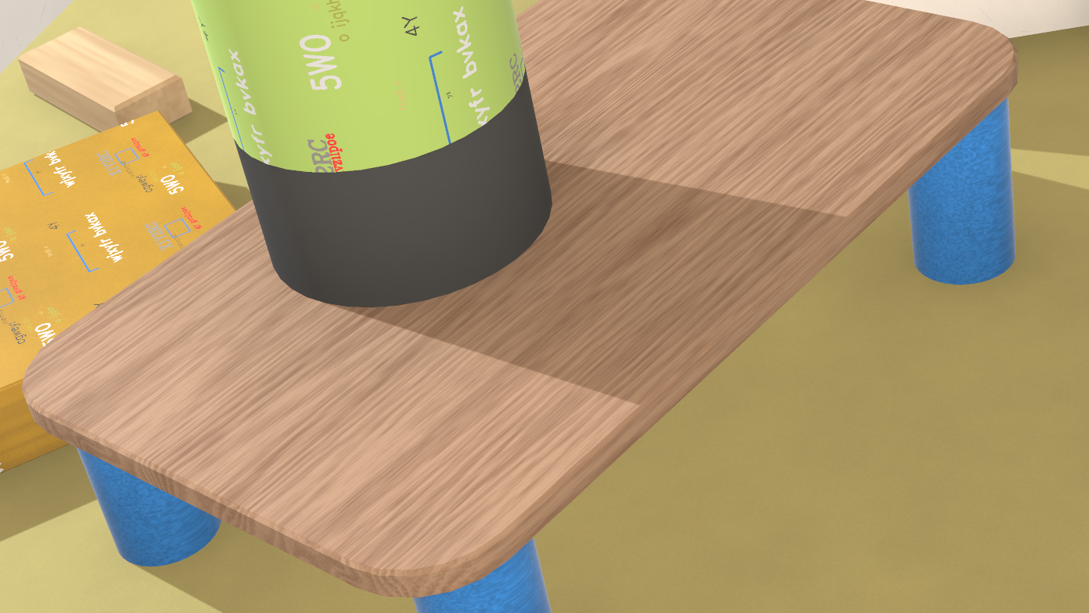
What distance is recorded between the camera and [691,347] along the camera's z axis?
45.9cm

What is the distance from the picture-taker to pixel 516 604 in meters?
0.429

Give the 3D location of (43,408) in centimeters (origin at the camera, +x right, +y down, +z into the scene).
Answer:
(-12.2, 2.5, 48.5)

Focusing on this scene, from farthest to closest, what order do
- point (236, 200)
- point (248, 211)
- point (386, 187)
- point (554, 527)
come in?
point (236, 200) > point (248, 211) > point (554, 527) > point (386, 187)

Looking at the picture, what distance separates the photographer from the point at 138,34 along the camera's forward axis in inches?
31.55

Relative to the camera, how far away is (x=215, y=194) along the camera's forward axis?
629 mm

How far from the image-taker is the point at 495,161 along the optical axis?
0.486 m

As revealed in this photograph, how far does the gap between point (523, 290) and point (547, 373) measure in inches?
1.41

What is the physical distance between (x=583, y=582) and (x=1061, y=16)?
29.4 centimetres

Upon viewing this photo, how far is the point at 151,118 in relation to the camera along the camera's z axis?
0.680m

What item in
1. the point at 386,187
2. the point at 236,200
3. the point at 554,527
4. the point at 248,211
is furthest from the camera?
the point at 236,200

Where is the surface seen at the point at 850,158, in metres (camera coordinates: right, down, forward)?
(0.079, -0.038, 0.513)

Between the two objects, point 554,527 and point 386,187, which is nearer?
point 386,187

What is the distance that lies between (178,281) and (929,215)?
20.8 cm

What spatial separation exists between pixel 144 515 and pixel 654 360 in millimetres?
149

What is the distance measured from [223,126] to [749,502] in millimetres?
299

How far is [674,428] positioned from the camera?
53.6cm

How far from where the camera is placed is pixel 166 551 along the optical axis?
524 mm

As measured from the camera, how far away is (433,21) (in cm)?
45.7

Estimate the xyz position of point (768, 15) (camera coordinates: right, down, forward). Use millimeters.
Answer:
(66, -86, 585)

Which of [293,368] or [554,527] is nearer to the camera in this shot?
[293,368]

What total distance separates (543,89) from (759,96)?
0.213 ft
